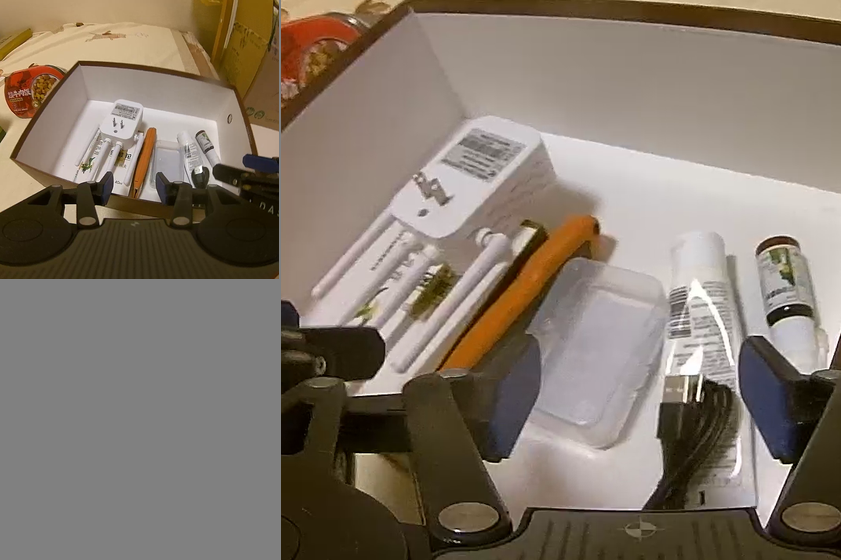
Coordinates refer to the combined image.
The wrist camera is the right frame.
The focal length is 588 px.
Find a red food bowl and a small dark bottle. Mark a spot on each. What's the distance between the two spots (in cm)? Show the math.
Red food bowl: at (297, 58), depth ≈ 41.9 cm
Small dark bottle: at (787, 281), depth ≈ 27.4 cm
Offset across the image ≈ 39.1 cm
Depth offset = 41.9 - 27.4 = 14.5 cm
Straight-line distance = √(offset across the image² + depth offset²) = √(39.1² + 14.5²) = 41.7 cm
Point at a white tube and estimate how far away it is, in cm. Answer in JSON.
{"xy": [700, 293], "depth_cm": 28.0}
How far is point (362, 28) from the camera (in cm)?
39.2
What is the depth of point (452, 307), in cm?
28.3
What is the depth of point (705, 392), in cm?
24.4
